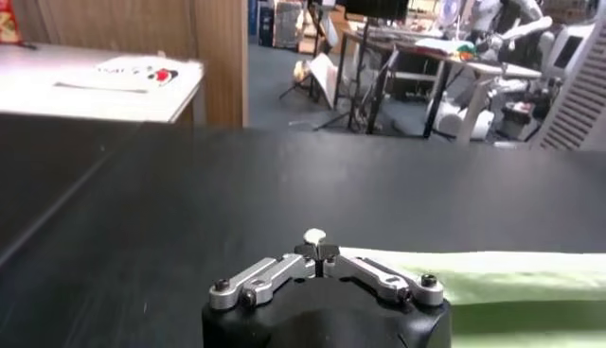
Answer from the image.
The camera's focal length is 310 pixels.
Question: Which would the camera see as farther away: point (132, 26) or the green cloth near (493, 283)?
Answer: Point (132, 26).

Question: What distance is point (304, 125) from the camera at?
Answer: 110.7 in.

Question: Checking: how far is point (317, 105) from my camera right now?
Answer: 131.5 in.

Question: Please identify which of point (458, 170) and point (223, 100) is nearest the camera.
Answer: Point (458, 170).

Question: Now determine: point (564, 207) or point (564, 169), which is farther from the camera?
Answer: Point (564, 169).

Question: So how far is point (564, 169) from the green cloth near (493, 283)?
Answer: 16.9 in.

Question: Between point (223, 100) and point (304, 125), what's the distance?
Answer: 70.2 in.

